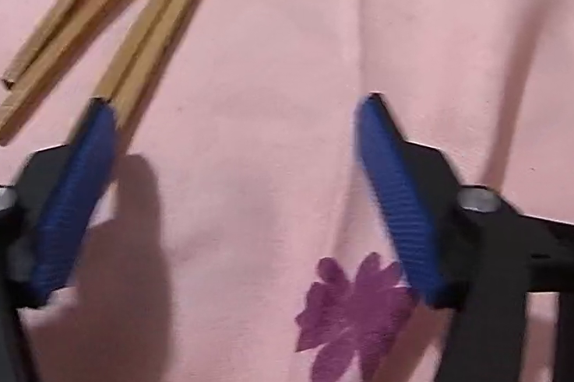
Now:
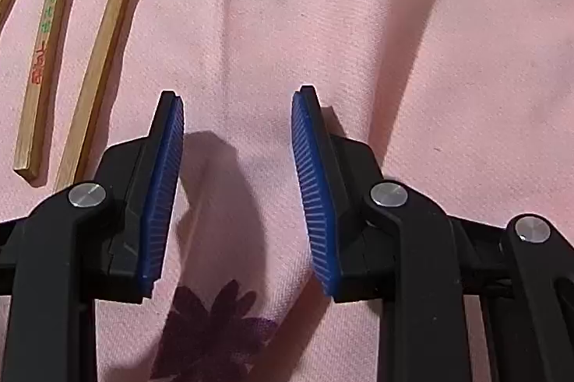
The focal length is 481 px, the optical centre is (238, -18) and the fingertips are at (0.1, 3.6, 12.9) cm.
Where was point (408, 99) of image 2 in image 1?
[513, 124]
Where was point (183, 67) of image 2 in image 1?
[317, 55]
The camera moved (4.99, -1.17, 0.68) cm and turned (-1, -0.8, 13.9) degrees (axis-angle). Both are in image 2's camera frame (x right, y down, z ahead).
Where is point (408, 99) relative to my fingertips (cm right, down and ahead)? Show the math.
In image 1: (513, 124)
Lens distortion: too large to triangulate
Depth: about 12.3 cm
Right of the camera: about 4.7 cm
Down from the camera: about 3.2 cm
Offset = (right, down, depth) - fingertips = (4.7, 3.2, 12.3) - (0.1, 3.6, 12.9) = (4.6, -0.4, -0.6) cm
Between the fingers? maybe
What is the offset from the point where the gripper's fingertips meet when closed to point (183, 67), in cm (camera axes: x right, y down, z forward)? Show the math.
In image 1: (317, 55)
Lens distortion: small
Without the rotation = (317, 55) rotated by (1, 0.8, -13.9) degrees = (338, 25)
Shift in x = 338 - 183 = 155 px
Pixels from centre = 338 - 238 = 100 px
Depth = (focal length * move right - pixels from centre * move ahead) / shift = (481 * 4.99 - 100 * 0.68) / 155 = (2400.19 - 68) / 155 = 2332.19 / 155 = 15.0 cm
Right of the camera = (x - centre x) * depth / focal length = (183 - 238) * 15.0 / 481 = -1.7 cm
Down from the camera = (y - centre y) * depth / focal length = (67 - (-18)) * 15.0 / 481 = 2.7 cm
Offset = (right, down, depth) - fingertips = (-1.7, 2.7, 15.0) - (0.1, 3.6, 12.9) = (-1.8, -0.9, 2.1) cm
Between the fingers? no
